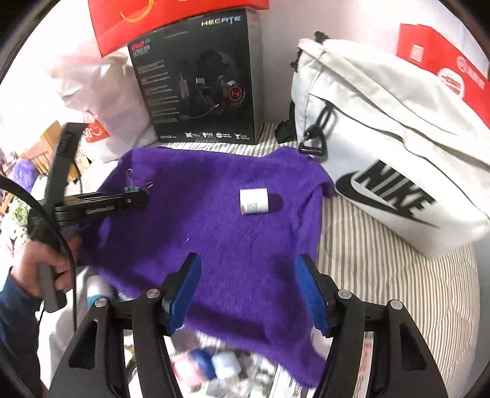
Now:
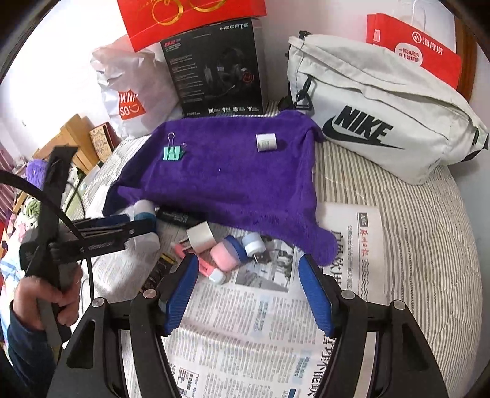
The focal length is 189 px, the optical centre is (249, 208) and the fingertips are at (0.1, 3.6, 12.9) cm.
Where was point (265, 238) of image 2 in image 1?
[242, 352]
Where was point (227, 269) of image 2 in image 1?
[195, 385]
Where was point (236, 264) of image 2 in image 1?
[205, 381]
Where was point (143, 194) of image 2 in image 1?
[98, 257]
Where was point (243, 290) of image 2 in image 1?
out of view
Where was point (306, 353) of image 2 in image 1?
out of view
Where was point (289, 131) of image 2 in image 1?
[289, 182]
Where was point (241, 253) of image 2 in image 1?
[211, 374]
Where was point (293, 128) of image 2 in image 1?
[294, 178]
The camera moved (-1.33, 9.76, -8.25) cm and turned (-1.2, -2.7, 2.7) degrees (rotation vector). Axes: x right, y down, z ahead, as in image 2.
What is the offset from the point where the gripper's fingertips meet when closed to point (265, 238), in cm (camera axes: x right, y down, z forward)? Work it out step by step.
In image 1: (242, 352)
Lens distortion: too large to triangulate
Depth ≈ 22.8 cm
Right of the camera = (x - centre x) · depth / focal length = (265 - 249) · 22.8 / 189 = 1.9 cm
Down from the camera = (y - centre y) · depth / focal length = (238 - 208) · 22.8 / 189 = 3.6 cm
From the fingertips = (right, down, depth) - fingertips = (1.9, 3.6, 22.8) - (0.1, 3.6, 12.9) = (1.8, 0.0, 9.9) cm
Would the fingertips close on that exact spot? no
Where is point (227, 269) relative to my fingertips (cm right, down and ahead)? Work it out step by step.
In image 1: (195, 385)
Lens distortion: too large to triangulate
Depth ≈ 20.2 cm
Right of the camera ≈ -2.4 cm
Down from the camera ≈ 6.8 cm
From the fingertips = (right, down, depth) - fingertips = (-2.4, 6.8, 20.2) - (0.1, 3.6, 12.9) = (-2.5, 3.2, 7.3) cm
Would the fingertips close on that exact spot? no
